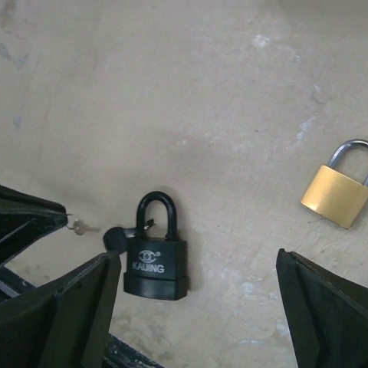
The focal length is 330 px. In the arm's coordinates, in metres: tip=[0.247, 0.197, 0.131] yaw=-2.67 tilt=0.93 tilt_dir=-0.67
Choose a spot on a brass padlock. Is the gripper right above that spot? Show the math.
Brass padlock: at (341, 187)
Spot straight below the gripper: (275, 223)
Error right in the picture ≈ 0.048 m
Error up in the picture ≈ 0.027 m
Picture right, in the arm's axes = (cos(yaw), sin(yaw)) = (cos(-2.67), sin(-2.67)) = (-0.891, -0.454)
Picture up, in the arm's axes = (-sin(yaw), cos(yaw)) = (0.454, -0.891)
Move = error right × picture right + error up × picture up = 0.048 × (-0.891, -0.454) + 0.027 × (0.454, -0.891) = (-0.031, -0.046) m
Goal = tip + move = (0.247, 0.197) + (-0.031, -0.046) = (0.216, 0.151) m
Length of the move = √((-0.031)² + (-0.046)²) = 0.055 m
Lined up (within 0.02 m)? 0.055 ≥ 0.02, so no
